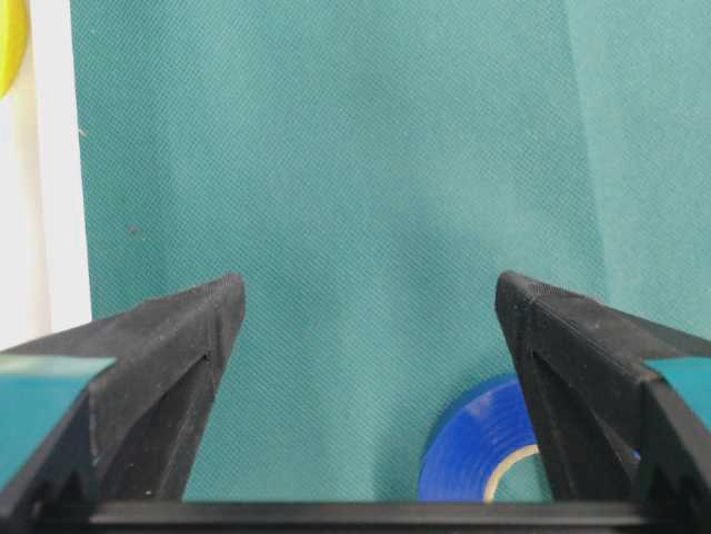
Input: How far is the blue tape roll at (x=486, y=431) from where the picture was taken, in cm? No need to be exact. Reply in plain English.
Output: The blue tape roll at (x=486, y=431) has a depth from the camera of 21 centimetres.
